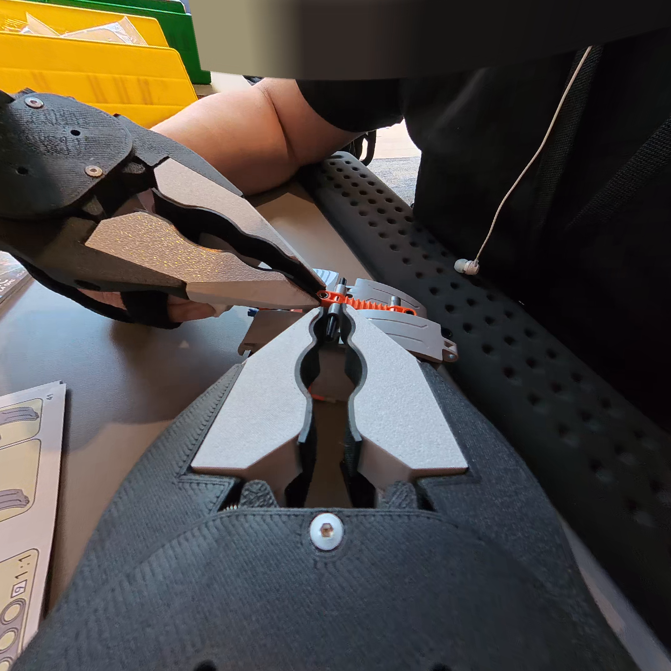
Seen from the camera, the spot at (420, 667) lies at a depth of 1.5 inches.
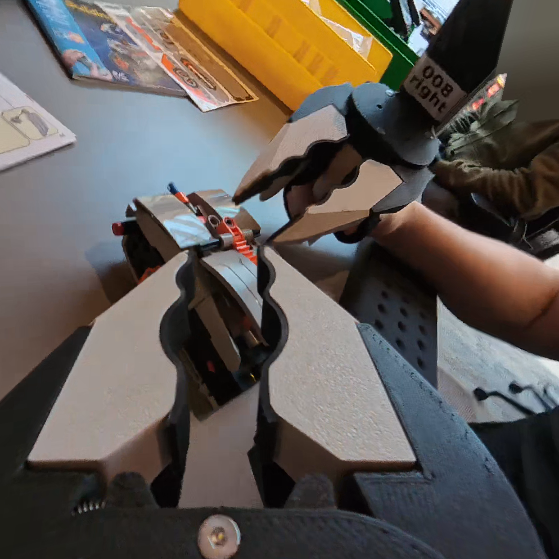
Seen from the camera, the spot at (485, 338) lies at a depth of 89.0 inches.
